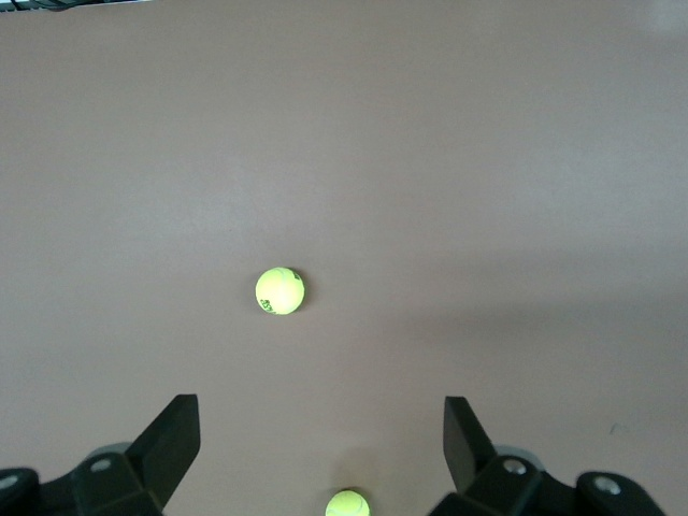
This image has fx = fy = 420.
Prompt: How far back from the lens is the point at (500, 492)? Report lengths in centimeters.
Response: 9.5

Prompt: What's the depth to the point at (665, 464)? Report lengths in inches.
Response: 25.0

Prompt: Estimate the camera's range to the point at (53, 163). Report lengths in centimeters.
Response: 63.3

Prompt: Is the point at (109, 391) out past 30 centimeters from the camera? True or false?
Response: True.

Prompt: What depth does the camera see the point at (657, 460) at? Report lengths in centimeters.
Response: 63.6

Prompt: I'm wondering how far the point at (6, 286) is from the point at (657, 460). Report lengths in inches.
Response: 41.3

